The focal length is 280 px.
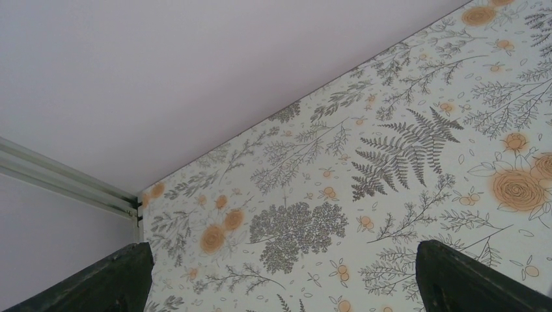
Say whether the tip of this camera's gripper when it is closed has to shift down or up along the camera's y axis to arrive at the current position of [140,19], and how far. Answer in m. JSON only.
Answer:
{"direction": "up", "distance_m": 0.183}

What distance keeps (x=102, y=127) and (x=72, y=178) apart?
0.353 feet

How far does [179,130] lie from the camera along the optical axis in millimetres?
450

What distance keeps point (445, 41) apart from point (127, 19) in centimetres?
41.4

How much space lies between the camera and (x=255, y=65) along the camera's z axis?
0.405 m

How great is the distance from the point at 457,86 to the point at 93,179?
565 mm

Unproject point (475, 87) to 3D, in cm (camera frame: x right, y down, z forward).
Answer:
(24.8, -8.5, 34.9)

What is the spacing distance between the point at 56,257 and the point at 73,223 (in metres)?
0.058

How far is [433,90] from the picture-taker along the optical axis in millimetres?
370

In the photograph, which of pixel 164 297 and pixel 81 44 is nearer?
pixel 81 44

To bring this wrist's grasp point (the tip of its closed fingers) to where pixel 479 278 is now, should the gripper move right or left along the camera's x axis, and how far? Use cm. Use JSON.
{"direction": "right", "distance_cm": 4.6}

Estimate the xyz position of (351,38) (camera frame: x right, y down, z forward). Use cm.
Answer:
(11.0, -17.3, 41.4)

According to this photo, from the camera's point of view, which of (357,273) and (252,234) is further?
(252,234)

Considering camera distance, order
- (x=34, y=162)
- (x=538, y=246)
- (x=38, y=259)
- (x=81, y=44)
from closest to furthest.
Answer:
(x=538, y=246) < (x=81, y=44) < (x=38, y=259) < (x=34, y=162)

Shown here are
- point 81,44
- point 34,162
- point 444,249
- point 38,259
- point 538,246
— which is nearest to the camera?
point 444,249

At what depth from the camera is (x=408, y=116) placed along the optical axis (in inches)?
14.42

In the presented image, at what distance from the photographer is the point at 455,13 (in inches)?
16.35

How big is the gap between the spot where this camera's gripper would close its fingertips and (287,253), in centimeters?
26.4

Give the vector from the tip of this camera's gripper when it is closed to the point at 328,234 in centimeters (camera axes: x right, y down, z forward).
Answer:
(5.9, 6.0, 24.1)

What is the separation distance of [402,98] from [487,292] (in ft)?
1.179

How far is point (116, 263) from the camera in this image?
0.246 ft

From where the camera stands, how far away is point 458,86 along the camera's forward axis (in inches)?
14.10

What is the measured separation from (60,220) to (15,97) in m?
0.179

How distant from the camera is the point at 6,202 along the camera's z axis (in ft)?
1.164

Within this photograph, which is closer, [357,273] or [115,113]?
[357,273]

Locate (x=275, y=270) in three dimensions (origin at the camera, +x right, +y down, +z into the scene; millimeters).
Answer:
(-2, 140, 341)

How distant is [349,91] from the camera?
0.425 metres
